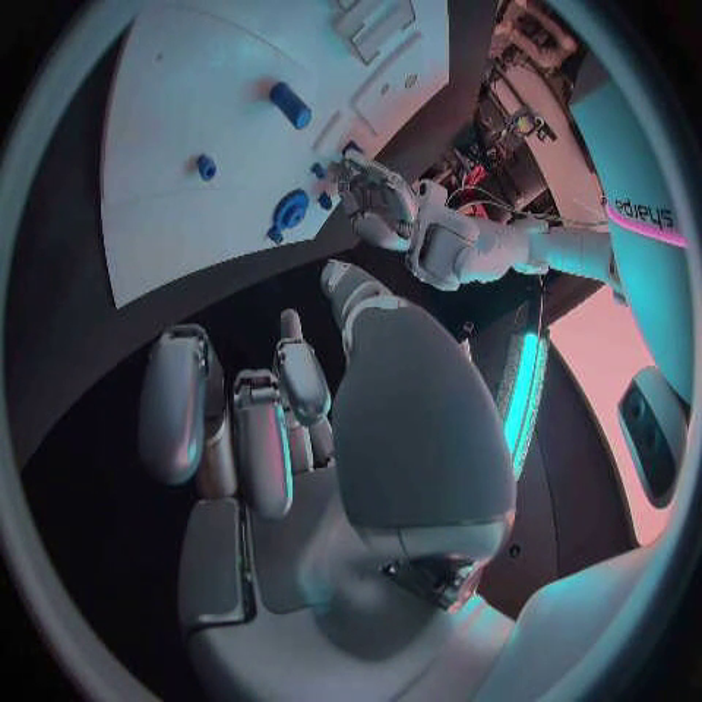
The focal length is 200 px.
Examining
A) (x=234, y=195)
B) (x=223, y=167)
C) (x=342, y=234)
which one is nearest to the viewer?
(x=223, y=167)

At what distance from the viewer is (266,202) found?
8.62 inches

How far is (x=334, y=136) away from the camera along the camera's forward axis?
187 mm

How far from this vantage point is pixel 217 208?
0.161 m

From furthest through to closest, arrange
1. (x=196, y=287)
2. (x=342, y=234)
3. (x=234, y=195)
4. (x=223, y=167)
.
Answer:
(x=342, y=234) > (x=196, y=287) > (x=234, y=195) > (x=223, y=167)

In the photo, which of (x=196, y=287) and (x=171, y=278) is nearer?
(x=171, y=278)

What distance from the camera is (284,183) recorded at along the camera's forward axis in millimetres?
213

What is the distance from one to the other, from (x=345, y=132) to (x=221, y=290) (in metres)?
0.278

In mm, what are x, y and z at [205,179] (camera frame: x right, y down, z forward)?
(-104, -102, 104)

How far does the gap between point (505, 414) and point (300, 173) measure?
598 mm

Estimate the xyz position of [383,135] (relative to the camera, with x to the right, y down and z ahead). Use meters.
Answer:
(0.062, -0.280, 0.247)

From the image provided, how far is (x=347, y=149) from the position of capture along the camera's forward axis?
22.0cm

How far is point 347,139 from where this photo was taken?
206mm

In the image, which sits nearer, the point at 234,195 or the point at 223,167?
the point at 223,167

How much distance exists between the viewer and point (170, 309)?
0.214 m

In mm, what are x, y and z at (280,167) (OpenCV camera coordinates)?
(-76, -168, 184)

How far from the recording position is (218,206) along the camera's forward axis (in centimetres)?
16.1

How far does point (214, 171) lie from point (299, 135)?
0.347 feet

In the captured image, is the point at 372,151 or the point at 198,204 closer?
the point at 198,204

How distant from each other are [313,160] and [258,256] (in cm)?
16.7

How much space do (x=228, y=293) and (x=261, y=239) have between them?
0.387 ft

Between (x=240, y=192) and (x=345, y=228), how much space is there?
41.1cm

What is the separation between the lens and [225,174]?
13.6cm
